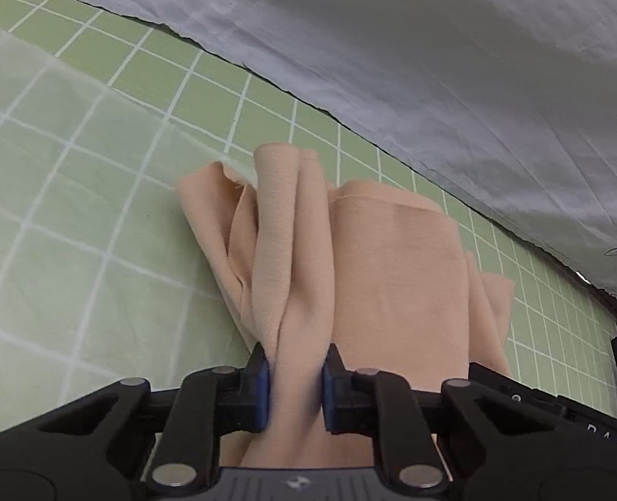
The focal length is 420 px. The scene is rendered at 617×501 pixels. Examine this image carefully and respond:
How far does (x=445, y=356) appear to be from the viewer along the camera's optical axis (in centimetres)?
15.7

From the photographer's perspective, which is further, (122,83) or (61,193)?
(122,83)

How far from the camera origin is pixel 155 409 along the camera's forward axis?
3.41 inches

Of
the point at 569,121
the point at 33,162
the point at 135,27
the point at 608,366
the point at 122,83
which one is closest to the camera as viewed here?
the point at 33,162

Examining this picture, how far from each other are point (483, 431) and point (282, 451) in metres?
0.07

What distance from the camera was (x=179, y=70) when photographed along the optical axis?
0.23 m

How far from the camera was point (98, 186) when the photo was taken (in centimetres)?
17.0

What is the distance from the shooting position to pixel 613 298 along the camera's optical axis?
545mm

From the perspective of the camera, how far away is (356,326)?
0.15 metres

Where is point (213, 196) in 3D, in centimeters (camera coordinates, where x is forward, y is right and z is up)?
(18.4, -4.2, 2.4)

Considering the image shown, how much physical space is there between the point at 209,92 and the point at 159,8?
8.3 cm

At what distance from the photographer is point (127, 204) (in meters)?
0.17

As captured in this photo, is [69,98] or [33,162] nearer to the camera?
[33,162]

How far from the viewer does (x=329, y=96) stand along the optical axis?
30.4 centimetres

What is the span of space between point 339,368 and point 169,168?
0.13m

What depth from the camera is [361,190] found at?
187 mm

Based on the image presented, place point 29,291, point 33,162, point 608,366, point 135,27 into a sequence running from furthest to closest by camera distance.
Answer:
point 608,366 > point 135,27 > point 33,162 > point 29,291

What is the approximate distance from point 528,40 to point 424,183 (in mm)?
151

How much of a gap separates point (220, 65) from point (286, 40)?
0.181 feet

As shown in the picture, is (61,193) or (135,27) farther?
(135,27)

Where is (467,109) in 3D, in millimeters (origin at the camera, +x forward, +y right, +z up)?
(318, 133, 117)

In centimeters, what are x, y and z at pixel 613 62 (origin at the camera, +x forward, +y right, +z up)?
(24.6, 24.8, 15.2)

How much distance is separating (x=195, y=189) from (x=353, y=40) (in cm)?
18.2
